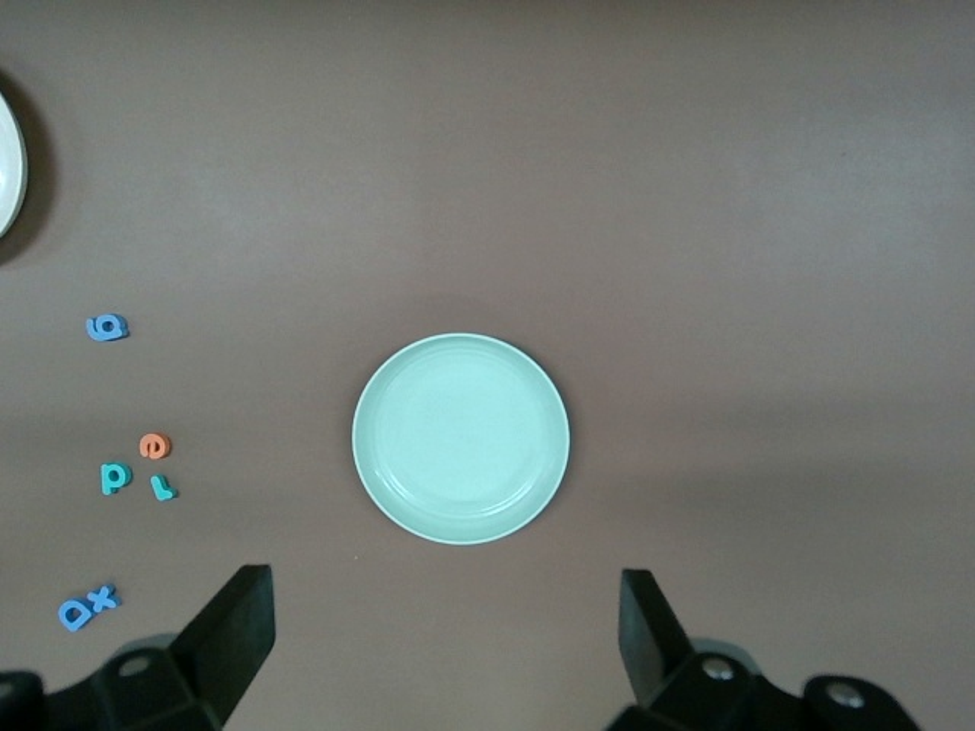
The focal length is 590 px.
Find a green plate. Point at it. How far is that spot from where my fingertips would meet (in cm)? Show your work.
Where the fingertips would meet: at (452, 582), depth ≈ 16.4 cm
Green plate: at (462, 422), depth ≈ 55.7 cm
Forward = object depth - fingertip depth = 55.7 - 16.4 = 39.3 cm
Right of the fingertips ≈ -1.6 cm
Down from the fingertips ≈ -0.8 cm
Total distance = √(forward² + right² + down²) = √(39.3² + (-1.6)² + (-0.8)²) = 39.3 cm
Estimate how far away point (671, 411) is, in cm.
55.3
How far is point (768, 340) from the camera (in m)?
0.54
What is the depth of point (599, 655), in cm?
58.9
